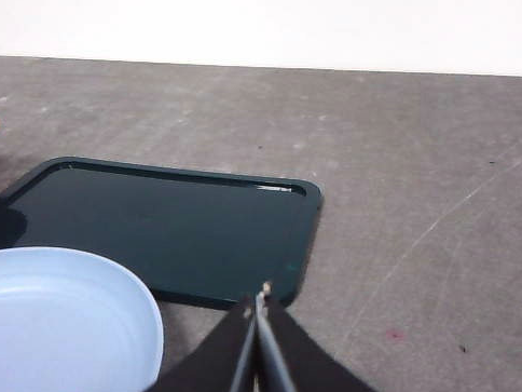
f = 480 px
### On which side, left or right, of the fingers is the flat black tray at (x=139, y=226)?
left

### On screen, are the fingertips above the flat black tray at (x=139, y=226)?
no

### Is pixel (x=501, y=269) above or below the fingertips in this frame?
above

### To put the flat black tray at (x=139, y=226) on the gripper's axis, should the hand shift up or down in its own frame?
down

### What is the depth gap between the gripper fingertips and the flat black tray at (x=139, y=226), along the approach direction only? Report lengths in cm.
approximately 24.7 centimetres

